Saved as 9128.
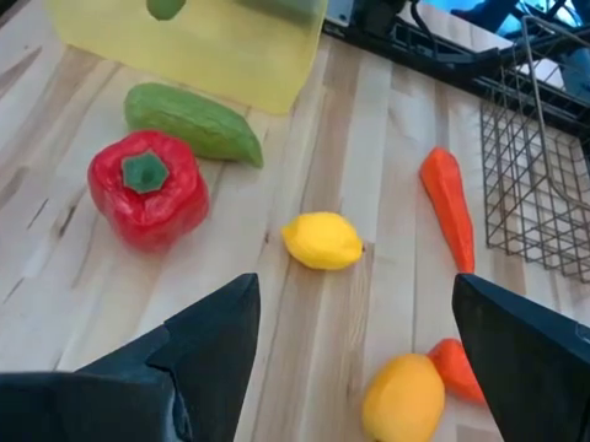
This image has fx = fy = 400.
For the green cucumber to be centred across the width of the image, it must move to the right.
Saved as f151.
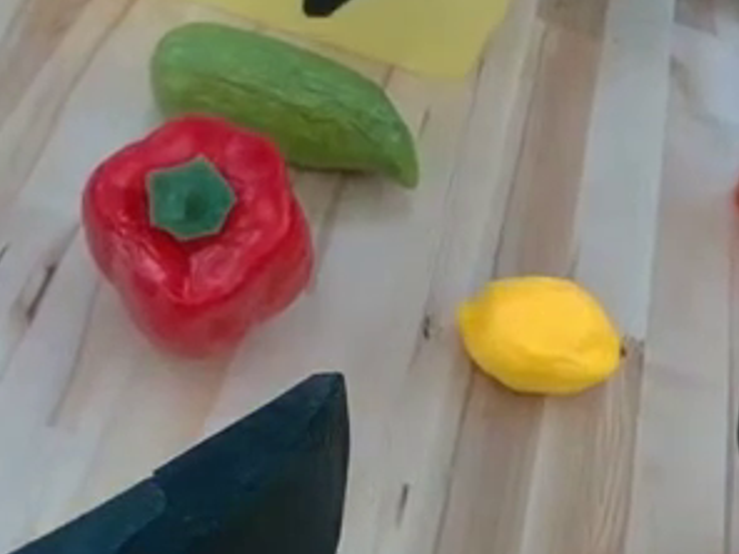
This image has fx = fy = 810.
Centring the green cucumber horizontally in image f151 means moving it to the right.
